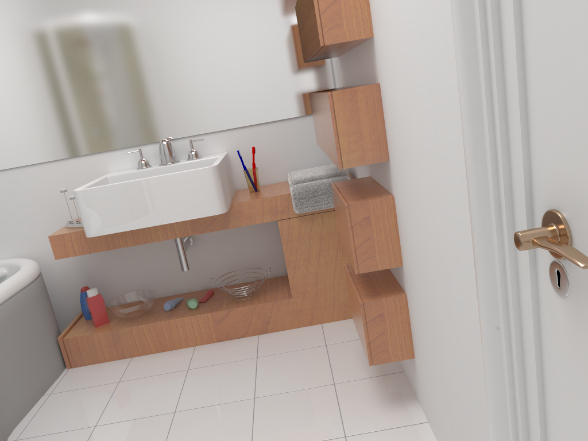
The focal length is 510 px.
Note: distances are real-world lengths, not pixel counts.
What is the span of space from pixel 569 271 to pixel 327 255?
193cm

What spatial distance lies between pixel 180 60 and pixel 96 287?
4.46ft

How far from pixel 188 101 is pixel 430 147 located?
1.82 m

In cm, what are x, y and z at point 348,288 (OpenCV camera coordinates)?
(23, 29, 214)

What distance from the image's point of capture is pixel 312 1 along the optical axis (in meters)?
1.55

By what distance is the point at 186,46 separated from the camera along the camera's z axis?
8.58 ft

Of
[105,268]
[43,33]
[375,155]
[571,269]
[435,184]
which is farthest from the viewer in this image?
[105,268]

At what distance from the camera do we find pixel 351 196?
5.77 ft

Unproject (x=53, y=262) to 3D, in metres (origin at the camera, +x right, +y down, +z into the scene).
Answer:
(-1.36, 0.23, 2.87)

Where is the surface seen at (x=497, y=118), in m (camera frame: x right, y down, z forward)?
(0.29, -0.14, 0.71)

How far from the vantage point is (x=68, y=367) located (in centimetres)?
264

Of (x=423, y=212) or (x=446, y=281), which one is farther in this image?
(x=423, y=212)

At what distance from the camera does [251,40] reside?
2621mm

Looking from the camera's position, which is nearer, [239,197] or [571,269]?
[571,269]

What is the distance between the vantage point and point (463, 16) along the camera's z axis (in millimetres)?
717

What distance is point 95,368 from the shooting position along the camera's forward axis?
2.60 metres

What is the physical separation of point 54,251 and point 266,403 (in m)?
1.29

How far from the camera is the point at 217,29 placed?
2603mm

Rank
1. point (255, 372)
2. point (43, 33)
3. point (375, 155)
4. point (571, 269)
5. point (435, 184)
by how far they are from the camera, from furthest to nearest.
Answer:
point (43, 33) → point (255, 372) → point (375, 155) → point (435, 184) → point (571, 269)

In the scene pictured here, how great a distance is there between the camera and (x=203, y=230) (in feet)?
8.18

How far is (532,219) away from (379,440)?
1.26m

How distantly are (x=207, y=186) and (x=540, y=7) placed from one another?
179 cm

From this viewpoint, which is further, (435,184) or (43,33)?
(43,33)
